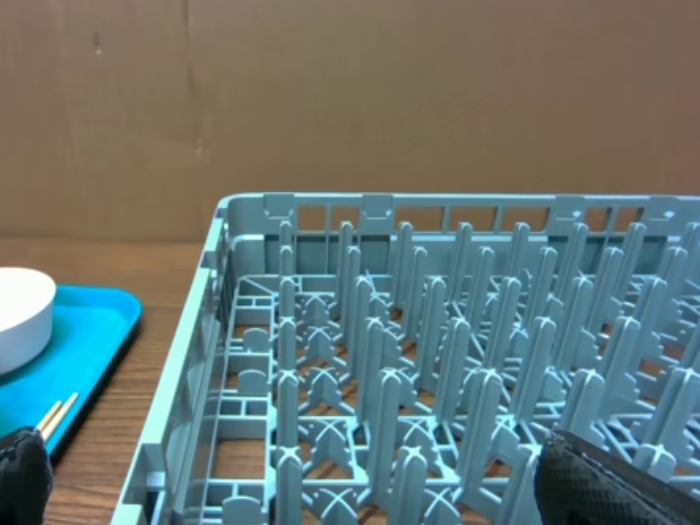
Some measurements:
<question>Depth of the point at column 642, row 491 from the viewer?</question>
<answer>2.9 in.</answer>
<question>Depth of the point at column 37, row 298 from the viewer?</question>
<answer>15.8 in.</answer>
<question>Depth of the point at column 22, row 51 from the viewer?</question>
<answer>20.5 in.</answer>
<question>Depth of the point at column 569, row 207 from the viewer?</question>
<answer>20.4 in.</answer>
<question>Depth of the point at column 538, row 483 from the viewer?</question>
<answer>3.9 in.</answer>
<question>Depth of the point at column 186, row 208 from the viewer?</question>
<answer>24.1 in.</answer>
